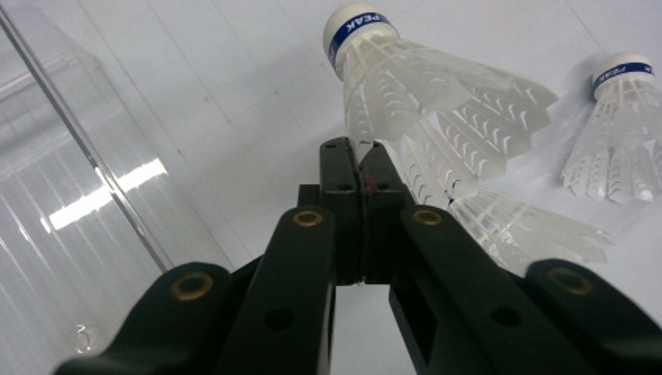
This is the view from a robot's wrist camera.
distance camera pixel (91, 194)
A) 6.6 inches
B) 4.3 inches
A) 6.6 inches
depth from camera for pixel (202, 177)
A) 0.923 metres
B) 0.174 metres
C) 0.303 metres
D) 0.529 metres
B) 0.174 metres
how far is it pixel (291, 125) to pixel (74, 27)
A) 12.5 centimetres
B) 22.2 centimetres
A) 12.5 centimetres
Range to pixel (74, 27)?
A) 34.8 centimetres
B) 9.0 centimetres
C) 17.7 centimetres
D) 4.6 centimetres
C) 17.7 centimetres
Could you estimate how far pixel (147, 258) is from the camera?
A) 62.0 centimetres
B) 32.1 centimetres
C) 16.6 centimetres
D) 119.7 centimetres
C) 16.6 centimetres
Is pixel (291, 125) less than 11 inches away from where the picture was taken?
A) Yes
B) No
A) Yes
